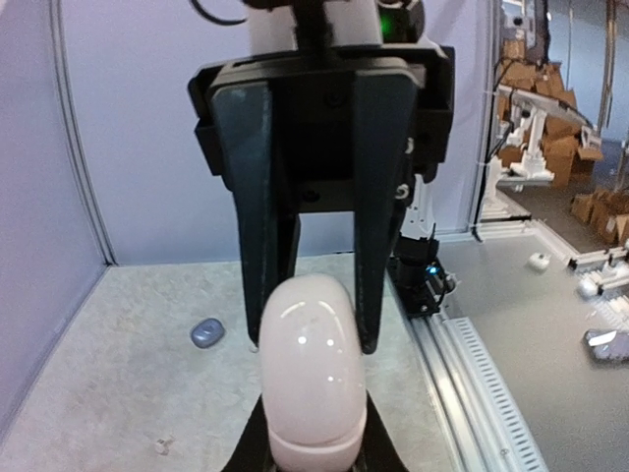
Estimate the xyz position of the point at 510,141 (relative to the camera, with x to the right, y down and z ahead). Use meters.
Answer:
(0.770, -0.350, 1.107)

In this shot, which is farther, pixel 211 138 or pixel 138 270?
pixel 138 270

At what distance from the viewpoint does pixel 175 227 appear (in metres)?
0.821

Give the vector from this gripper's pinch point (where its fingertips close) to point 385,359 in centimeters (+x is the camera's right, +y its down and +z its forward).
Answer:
(12.2, 15.8, 42.2)

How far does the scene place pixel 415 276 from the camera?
2.070 ft

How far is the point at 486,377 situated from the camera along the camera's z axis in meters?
0.453

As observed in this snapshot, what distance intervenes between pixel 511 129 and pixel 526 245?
1.032 feet

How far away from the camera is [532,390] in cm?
41.3

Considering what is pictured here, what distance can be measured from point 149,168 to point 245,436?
2.612ft

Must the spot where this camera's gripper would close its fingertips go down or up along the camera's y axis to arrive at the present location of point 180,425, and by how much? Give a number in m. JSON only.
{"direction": "down", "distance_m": 0.231}

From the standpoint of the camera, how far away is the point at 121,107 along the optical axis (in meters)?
0.665

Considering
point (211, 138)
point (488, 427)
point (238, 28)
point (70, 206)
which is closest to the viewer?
point (211, 138)

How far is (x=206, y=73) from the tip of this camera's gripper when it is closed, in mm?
123

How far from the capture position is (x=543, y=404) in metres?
0.386

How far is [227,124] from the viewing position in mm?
94

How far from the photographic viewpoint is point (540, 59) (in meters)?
0.525

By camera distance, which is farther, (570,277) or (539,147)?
(539,147)

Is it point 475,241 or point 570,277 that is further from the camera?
point 475,241

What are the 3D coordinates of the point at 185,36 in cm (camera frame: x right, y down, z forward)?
(-27.4, -42.1, 60.6)

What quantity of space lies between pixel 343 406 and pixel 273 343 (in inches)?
0.80

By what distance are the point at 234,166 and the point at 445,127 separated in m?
0.084

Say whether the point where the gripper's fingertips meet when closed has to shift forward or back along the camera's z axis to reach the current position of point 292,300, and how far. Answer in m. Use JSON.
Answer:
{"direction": "back", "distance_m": 0.020}

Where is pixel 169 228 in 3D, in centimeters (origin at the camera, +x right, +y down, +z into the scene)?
(-37.0, -0.8, 82.0)

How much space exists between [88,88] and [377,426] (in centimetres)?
88.0

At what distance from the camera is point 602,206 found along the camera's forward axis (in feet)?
7.228

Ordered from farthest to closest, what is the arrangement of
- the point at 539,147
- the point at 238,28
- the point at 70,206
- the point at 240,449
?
1. the point at 539,147
2. the point at 70,206
3. the point at 238,28
4. the point at 240,449

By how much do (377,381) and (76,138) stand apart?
2.826ft
